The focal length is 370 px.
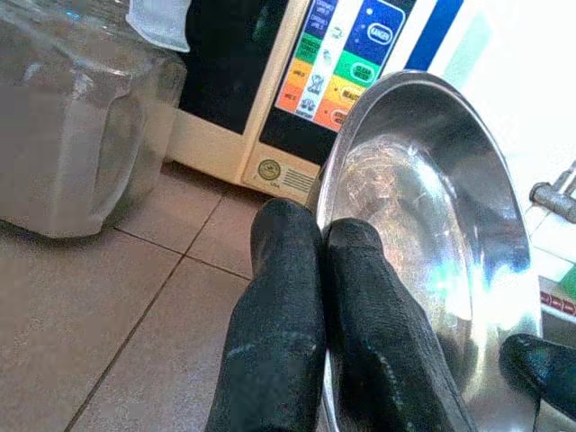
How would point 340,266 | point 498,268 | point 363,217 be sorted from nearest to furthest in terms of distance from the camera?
point 340,266 < point 363,217 < point 498,268

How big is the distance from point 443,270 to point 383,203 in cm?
6.2

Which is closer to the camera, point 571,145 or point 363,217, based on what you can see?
point 363,217

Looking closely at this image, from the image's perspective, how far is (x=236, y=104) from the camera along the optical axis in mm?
285

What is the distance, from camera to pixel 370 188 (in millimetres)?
170

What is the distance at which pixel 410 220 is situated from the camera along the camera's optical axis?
0.191 meters

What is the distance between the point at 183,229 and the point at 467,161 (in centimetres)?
19.1

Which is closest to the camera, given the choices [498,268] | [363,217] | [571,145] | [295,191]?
[363,217]

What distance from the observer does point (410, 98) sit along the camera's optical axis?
15.3 centimetres

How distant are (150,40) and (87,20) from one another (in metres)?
0.025

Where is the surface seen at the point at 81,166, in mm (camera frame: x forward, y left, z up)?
(172, 99, 25)

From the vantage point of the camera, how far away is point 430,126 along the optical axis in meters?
0.180

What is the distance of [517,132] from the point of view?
1.469ft

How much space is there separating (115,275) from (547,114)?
0.509 metres

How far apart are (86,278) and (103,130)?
0.259ft

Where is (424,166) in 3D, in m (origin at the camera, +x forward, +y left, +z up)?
(0.196, -0.074, 0.028)

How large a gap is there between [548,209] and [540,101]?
14.0 centimetres

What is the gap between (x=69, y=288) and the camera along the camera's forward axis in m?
0.181

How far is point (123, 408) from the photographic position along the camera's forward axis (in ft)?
0.472

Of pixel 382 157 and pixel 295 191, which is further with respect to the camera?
pixel 295 191

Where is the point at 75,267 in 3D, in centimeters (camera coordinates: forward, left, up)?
(19.3, 11.5, -2.6)

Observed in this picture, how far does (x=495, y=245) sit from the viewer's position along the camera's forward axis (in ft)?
0.699

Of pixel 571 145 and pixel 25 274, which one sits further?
pixel 571 145
